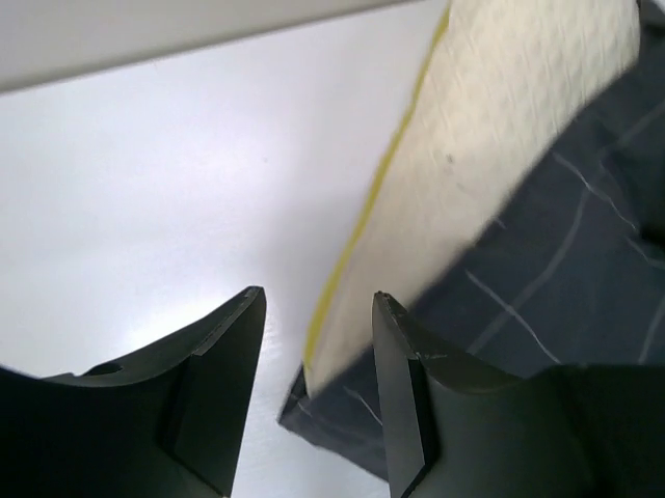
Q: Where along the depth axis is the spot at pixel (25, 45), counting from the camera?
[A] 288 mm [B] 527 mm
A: [A]
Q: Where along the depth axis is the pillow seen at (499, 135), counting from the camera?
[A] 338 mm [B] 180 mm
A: [A]
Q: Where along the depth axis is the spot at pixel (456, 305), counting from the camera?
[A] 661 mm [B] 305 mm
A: [B]
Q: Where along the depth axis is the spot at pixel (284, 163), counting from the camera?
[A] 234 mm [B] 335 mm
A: [B]
